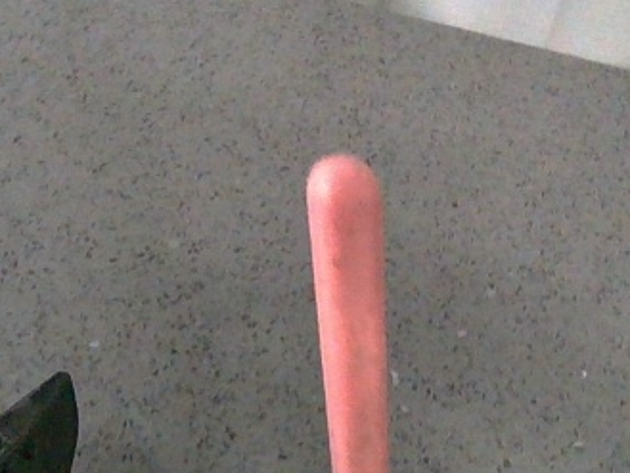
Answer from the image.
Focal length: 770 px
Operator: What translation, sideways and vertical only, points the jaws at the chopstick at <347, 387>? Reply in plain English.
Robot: Needs 4 millimetres left and 8 millimetres up to point at the chopstick at <347, 387>.
